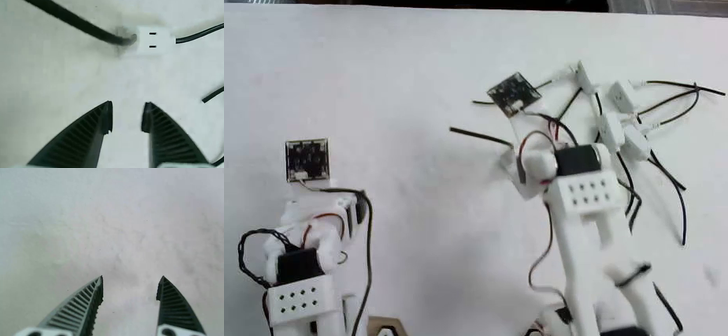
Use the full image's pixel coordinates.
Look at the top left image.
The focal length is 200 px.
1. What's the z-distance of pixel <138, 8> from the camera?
19.6 centimetres
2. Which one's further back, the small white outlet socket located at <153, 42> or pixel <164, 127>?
The small white outlet socket located at <153, 42>
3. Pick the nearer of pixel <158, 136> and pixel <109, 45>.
Pixel <158, 136>
